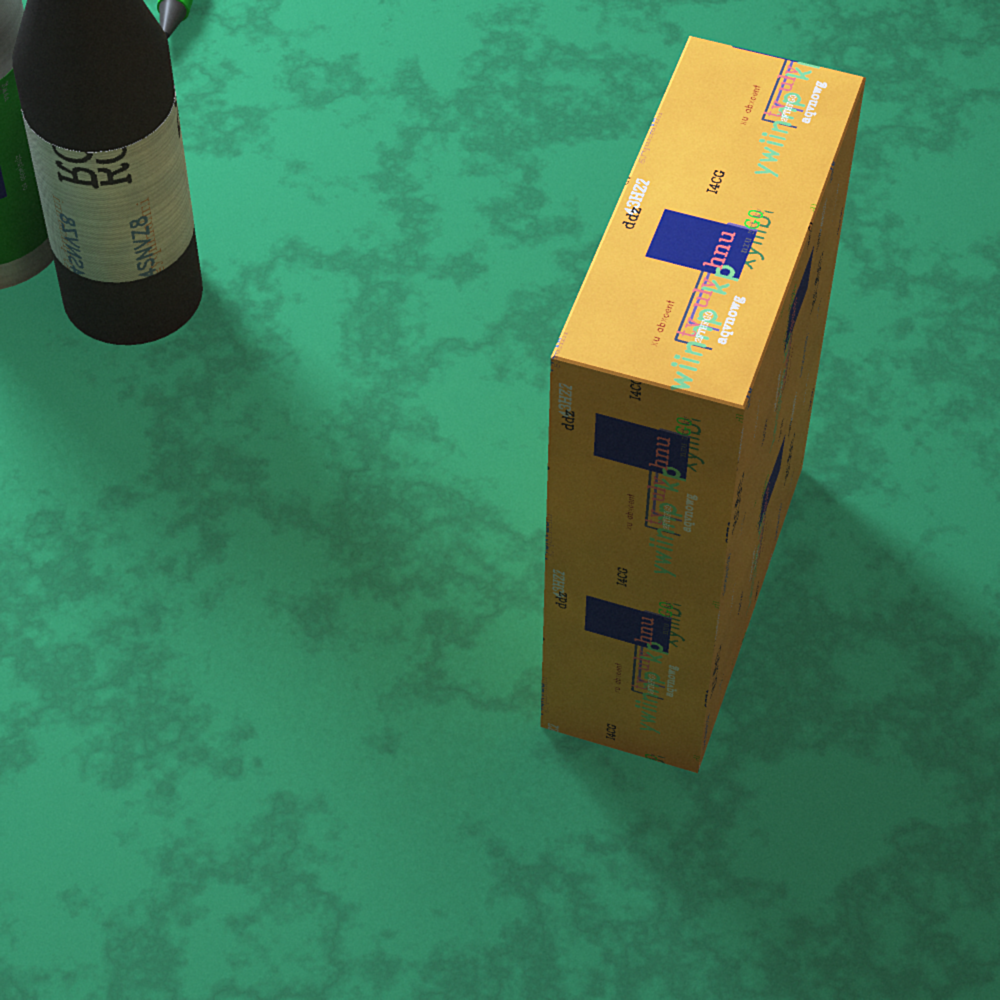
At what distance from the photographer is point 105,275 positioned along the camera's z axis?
101.4 centimetres

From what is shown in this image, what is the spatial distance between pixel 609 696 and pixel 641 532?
105 mm

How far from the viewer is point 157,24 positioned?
0.954 meters

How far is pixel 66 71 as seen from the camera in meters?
0.930

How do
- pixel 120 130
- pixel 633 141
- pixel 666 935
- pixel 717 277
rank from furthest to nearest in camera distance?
pixel 633 141, pixel 120 130, pixel 666 935, pixel 717 277

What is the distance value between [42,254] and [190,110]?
0.111 m

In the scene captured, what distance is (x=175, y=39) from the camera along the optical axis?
45.65 inches

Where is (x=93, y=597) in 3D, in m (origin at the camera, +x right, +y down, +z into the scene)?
(-0.159, 0.038, 0.972)

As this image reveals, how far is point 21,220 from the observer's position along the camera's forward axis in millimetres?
1043

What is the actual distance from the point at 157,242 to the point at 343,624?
0.176 m

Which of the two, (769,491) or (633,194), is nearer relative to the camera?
(633,194)

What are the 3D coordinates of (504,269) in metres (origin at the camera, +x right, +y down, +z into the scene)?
(0.002, -0.099, 1.075)

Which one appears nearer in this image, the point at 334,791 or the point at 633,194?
the point at 633,194

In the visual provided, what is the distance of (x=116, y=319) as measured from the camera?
1.036 metres

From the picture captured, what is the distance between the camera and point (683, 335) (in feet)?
2.517

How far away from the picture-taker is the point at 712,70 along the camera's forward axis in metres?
0.837

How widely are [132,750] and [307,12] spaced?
0.405 meters
